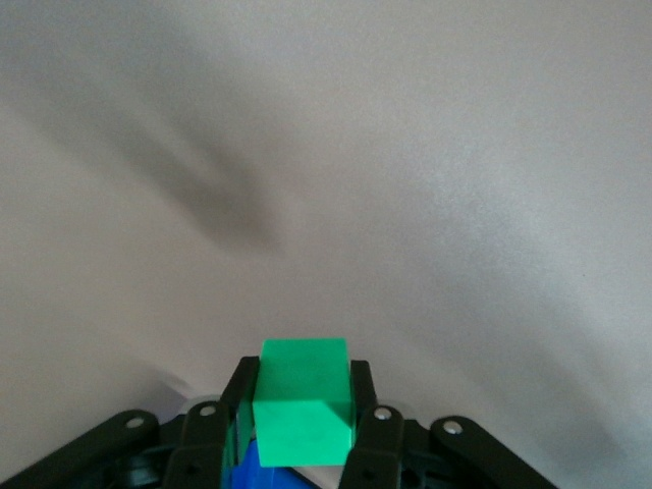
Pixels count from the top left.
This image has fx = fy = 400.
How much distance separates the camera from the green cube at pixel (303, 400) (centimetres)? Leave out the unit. 13.1
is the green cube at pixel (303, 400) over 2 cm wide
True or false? true
